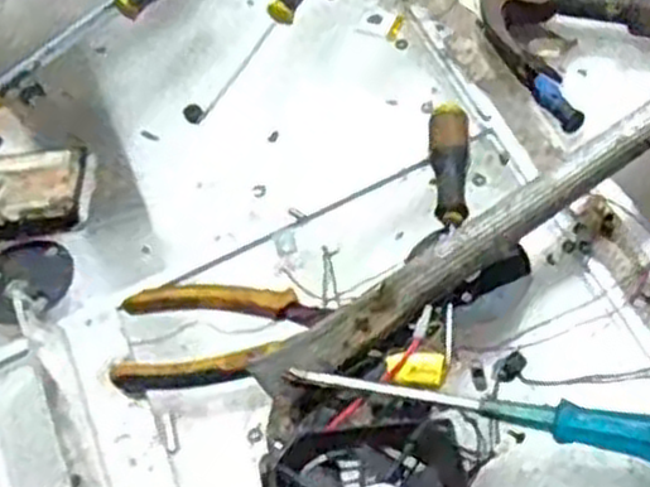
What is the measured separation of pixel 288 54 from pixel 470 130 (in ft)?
0.482

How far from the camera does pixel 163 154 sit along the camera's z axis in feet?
2.140

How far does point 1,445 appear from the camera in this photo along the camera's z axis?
580 millimetres

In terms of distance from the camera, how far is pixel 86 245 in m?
0.631

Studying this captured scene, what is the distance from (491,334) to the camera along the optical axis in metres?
0.513

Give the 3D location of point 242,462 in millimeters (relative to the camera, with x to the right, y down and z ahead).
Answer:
(-39, 116, 526)

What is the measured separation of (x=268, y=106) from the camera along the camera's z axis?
651 mm

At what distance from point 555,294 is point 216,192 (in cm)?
22.8

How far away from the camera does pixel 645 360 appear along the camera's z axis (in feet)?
1.591

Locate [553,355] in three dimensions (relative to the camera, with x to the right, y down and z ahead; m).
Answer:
(0.123, 0.061, 0.493)

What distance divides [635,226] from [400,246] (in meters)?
0.140

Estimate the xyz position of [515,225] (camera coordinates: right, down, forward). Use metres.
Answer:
(0.106, -0.010, 0.514)

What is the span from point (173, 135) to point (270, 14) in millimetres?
111

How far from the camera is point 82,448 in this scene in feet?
1.786

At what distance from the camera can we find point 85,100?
709 millimetres

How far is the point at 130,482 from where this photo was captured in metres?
0.532

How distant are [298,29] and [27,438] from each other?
311 millimetres

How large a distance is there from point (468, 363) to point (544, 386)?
0.045m
